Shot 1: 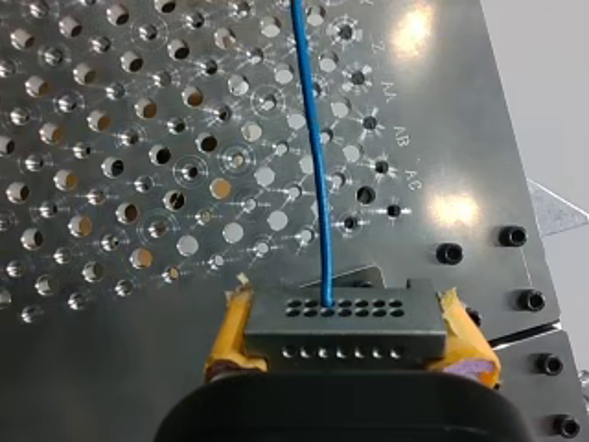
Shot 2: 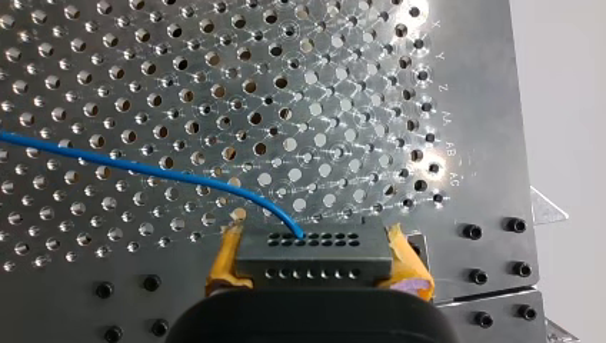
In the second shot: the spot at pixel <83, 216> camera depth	27.5 cm
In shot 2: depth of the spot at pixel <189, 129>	27.7 cm
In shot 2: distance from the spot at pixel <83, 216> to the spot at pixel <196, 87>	10.9 cm
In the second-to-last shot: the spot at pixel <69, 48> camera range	24.0 cm
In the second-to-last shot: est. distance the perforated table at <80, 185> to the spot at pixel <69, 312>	5.4 cm
